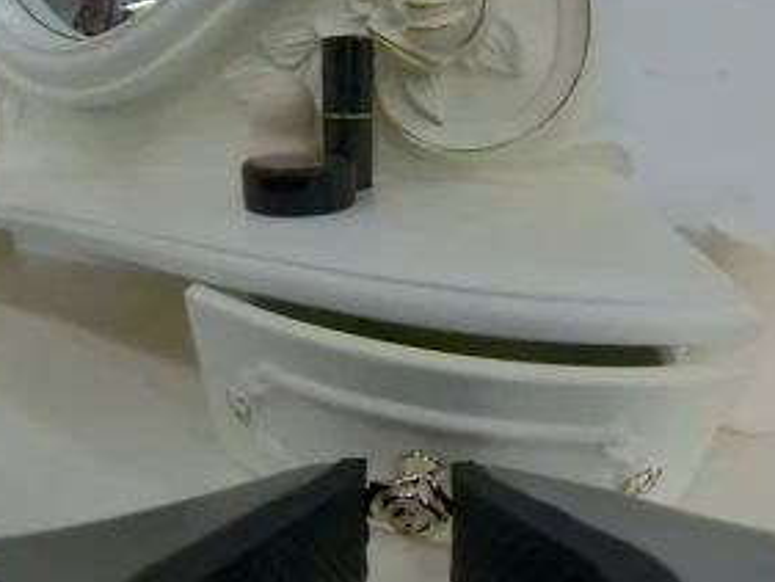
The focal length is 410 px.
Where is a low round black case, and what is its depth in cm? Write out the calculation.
Pixel: (296, 188)
Opposite edges: (241, 186), (354, 186)
Size in the image = 354 - 241 = 113 px
Actual size ≈ 4.8 cm
Depth = focal length * actual size / size in the image = 410 * 4.8 / 113 = 17.4 cm
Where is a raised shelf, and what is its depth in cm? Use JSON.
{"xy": [351, 249], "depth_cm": 13.6}
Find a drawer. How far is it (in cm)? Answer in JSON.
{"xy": [431, 376], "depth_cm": 11.1}
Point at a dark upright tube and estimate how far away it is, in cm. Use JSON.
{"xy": [343, 111], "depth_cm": 19.4}
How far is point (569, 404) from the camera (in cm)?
10.8
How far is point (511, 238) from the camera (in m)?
0.151
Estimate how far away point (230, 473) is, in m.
0.156
